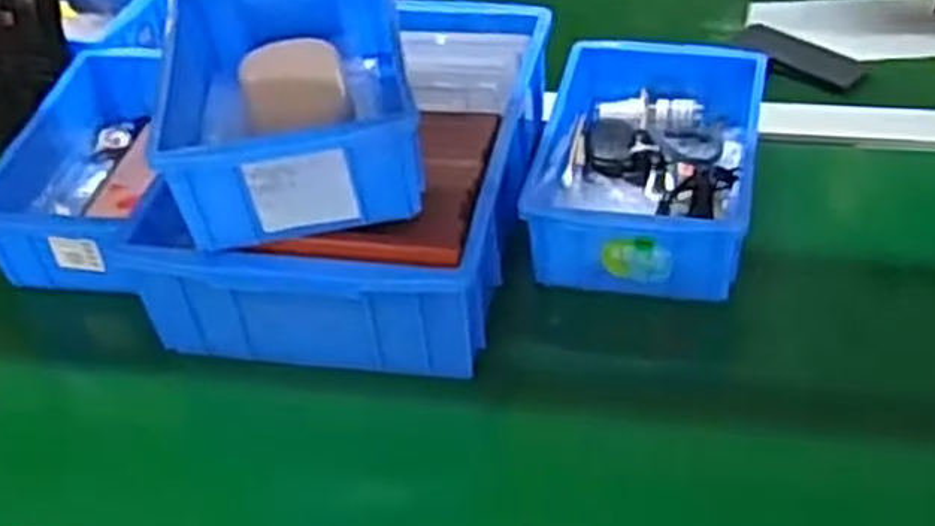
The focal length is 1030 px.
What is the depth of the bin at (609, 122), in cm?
67.9
